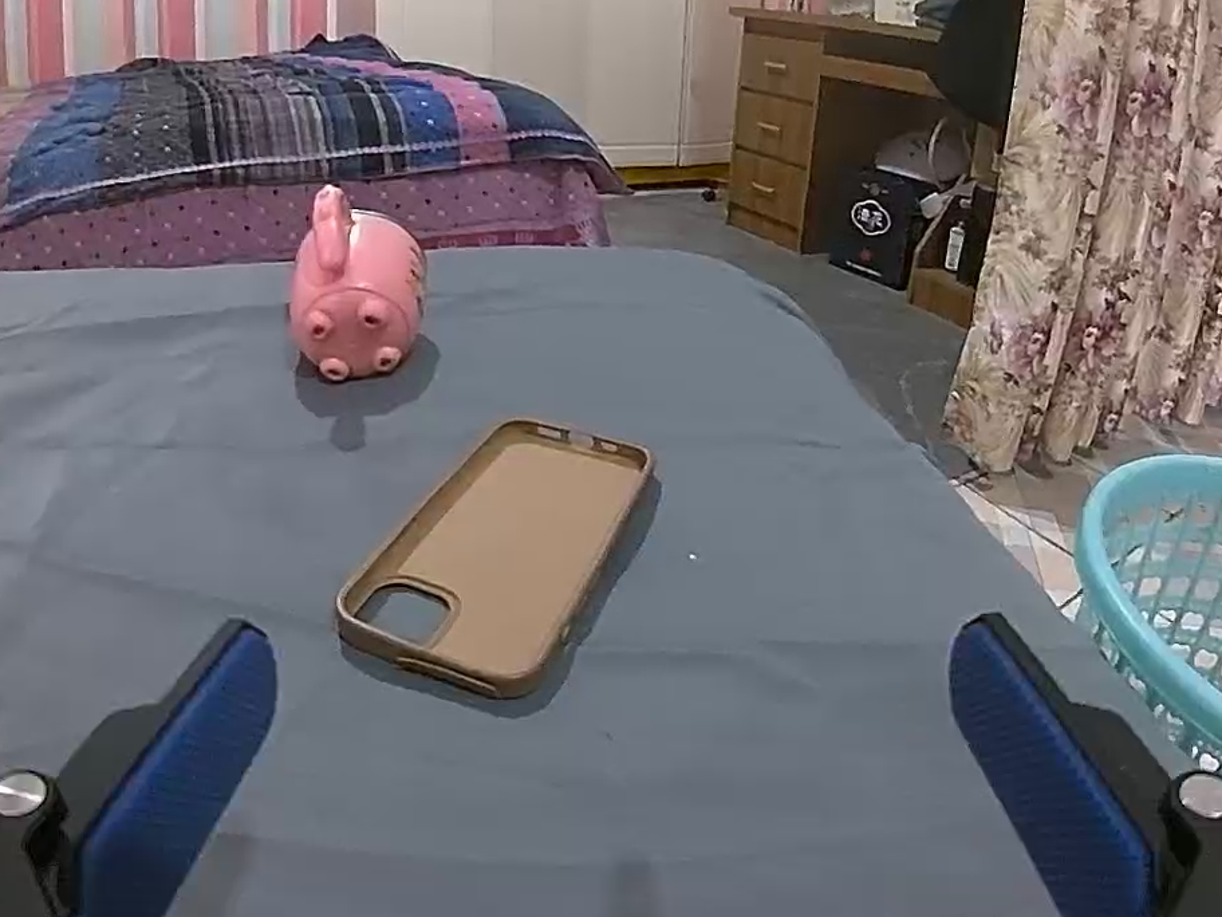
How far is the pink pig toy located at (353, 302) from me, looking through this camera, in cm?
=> Approx. 41.4 centimeters
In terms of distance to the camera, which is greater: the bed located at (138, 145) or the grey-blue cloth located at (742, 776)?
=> The bed
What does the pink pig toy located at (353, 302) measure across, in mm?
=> Approx. 74 millimeters
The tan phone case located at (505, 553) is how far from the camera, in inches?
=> Approx. 12.1 inches
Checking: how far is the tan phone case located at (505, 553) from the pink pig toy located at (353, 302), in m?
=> Approx. 0.176 meters
